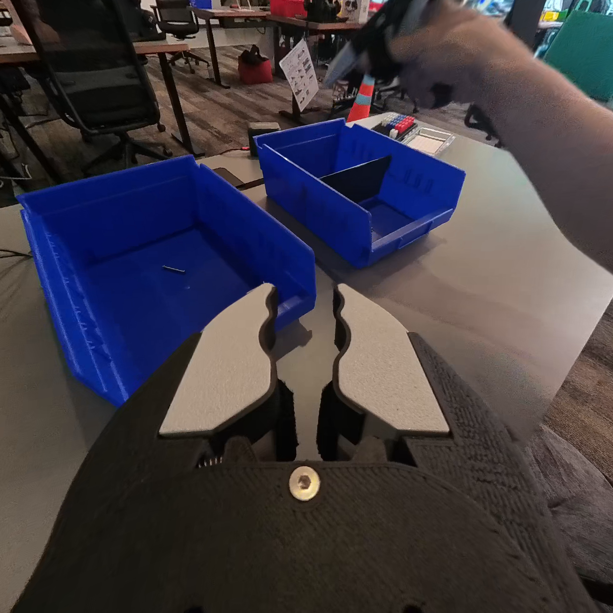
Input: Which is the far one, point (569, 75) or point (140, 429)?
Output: point (569, 75)
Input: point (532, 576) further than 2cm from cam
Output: Yes
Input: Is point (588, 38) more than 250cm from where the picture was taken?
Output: No
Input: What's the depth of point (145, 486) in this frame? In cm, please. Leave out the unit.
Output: 5.2
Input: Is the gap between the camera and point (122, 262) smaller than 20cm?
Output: No
